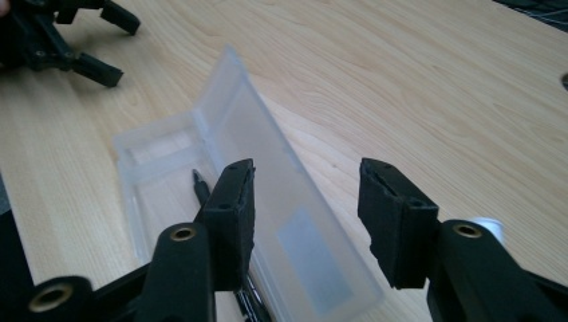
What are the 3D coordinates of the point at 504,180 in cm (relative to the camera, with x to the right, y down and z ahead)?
(18.9, 1.7, 24.8)

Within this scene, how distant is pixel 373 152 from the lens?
265 mm

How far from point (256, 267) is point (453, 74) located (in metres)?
0.294

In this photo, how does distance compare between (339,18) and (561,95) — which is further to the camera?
(339,18)

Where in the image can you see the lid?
[281, 201]

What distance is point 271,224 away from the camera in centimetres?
22.7

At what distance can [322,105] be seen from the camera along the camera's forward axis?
0.297 metres

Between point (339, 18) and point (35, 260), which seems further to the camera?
point (339, 18)

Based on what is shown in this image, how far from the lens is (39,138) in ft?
0.900

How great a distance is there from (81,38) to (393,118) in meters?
0.388

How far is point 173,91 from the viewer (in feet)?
1.013

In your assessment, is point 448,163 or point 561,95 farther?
point 561,95

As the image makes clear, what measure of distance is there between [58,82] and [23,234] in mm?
178

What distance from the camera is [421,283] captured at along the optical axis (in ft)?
0.247

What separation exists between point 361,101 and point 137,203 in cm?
23.0

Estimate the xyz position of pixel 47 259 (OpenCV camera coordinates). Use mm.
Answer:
(-174, 73, 213)

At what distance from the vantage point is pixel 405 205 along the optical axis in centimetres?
7.2

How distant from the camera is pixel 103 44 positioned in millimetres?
356
